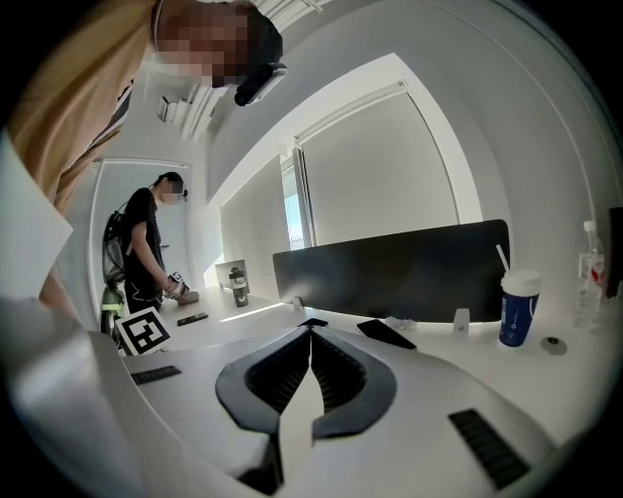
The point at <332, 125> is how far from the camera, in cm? I'd estimate 69.7 cm.
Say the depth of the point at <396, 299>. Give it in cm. It's 34.9 cm away.
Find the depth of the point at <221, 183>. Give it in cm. About 124.0 cm.
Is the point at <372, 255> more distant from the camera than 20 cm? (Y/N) Y
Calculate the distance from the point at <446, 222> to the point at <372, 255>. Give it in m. I'd say 0.380 m.
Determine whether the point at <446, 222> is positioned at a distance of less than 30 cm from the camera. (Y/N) N
